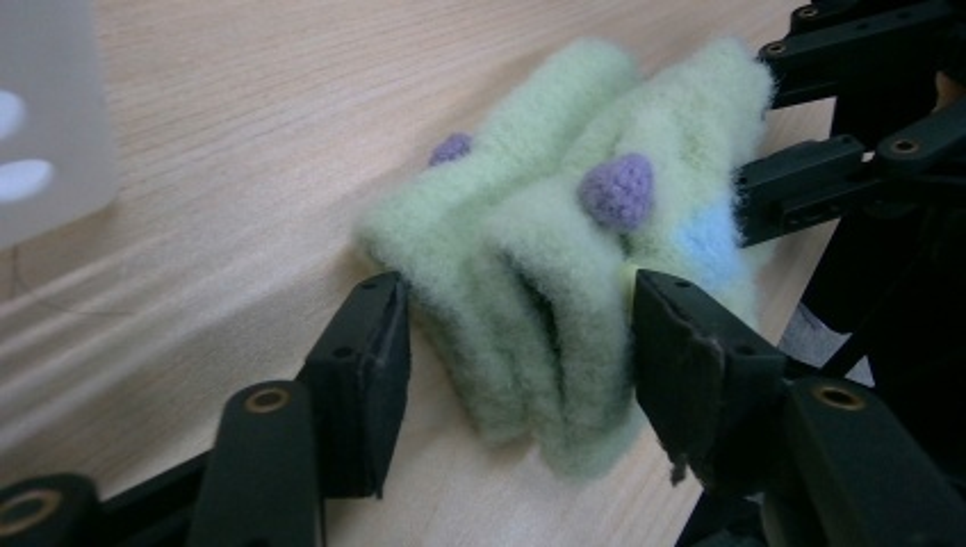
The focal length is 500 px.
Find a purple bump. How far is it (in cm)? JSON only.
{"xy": [616, 190], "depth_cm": 10.4}
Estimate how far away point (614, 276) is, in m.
0.092
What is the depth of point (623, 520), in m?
0.122
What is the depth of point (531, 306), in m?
0.099
